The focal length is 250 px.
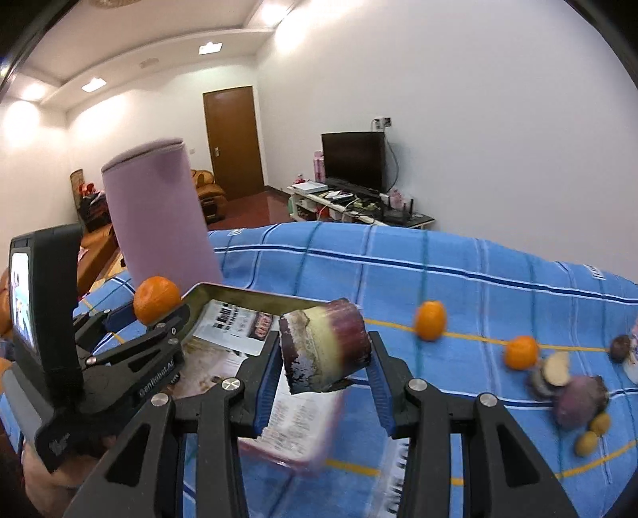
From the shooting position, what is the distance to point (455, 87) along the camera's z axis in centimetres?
91.5

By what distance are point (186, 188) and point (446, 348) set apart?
0.352 meters

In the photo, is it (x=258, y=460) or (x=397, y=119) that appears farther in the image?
(x=397, y=119)

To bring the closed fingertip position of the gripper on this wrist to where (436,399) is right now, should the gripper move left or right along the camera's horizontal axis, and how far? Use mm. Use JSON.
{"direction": "right", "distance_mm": 35}

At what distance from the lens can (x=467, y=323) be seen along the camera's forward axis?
0.244 m

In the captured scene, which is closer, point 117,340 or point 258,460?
point 258,460

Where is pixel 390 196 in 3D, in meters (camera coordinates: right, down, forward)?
(0.484, -0.555, 1.628)

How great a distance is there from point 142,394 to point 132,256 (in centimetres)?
22.2

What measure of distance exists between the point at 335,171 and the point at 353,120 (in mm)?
503

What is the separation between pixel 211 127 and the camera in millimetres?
3302

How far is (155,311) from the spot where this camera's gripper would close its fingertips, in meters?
0.144

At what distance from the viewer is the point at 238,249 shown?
0.384 m

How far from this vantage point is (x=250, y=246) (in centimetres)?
37.3

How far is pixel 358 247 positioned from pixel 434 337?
0.501ft

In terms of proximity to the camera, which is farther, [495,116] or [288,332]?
[495,116]

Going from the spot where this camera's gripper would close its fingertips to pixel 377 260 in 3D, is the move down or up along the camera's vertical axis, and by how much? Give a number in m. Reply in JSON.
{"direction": "up", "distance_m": 0.054}

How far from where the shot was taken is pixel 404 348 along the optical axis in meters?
0.231

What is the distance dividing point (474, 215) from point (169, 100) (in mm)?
4501

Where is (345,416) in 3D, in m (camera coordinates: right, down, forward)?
(0.020, 0.117, 0.178)

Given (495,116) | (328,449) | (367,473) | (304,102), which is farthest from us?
(304,102)

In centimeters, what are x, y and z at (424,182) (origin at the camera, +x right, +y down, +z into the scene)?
(67.3, -60.5, 142.6)

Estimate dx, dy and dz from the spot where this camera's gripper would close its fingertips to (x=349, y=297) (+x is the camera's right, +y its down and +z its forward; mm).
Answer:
(33, -9, 167)

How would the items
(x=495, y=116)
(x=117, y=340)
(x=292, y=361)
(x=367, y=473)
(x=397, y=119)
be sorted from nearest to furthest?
1. (x=292, y=361)
2. (x=367, y=473)
3. (x=117, y=340)
4. (x=495, y=116)
5. (x=397, y=119)

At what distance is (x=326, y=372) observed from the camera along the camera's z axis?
95mm

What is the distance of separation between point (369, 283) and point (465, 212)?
128.0 cm

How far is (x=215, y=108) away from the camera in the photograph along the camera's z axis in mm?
3165

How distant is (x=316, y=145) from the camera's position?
239.4 cm
